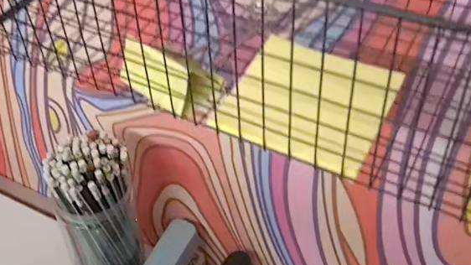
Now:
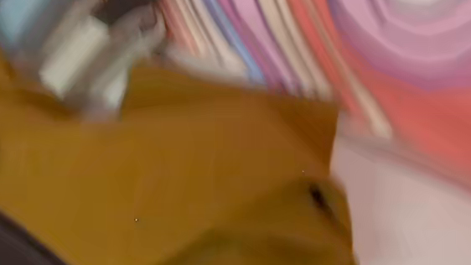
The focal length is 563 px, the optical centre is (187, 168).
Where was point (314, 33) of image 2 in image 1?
out of view
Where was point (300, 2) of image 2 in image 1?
out of view
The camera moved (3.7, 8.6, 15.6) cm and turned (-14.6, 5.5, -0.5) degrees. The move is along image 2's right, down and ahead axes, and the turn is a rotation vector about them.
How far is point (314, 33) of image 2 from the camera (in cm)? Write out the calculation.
Same point in image 1: out of view, so can't triangulate
Estimated depth: about 46.3 cm
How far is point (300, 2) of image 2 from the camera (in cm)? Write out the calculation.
Same point in image 1: out of view, so can't triangulate
Estimated depth: about 45.0 cm
